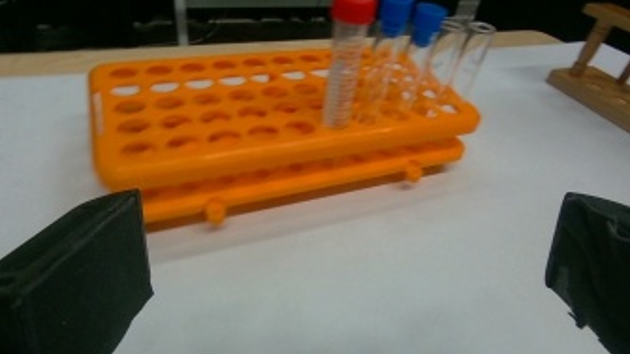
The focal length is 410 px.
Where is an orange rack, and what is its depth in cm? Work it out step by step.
Pixel: (213, 138)
Edges: (92, 147), (476, 123)
Apparent size = √((476 - 92)² + (147 - 123)²) = 385 px
Physical size ≈ 23.7 cm
Depth = focal length × physical size / apparent size = 410 × 23.7 / 385 = 25.2 cm
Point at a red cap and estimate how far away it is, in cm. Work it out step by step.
Pixel: (354, 8)
Edges: (331, 5), (377, 5)
Apparent size = 377 - 331 = 46 px
Physical size ≈ 2.2 cm
Depth = focal length × physical size / apparent size = 410 × 2.2 / 46 = 19.6 cm
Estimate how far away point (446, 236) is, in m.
0.26
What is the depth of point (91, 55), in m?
0.43
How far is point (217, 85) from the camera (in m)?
0.27
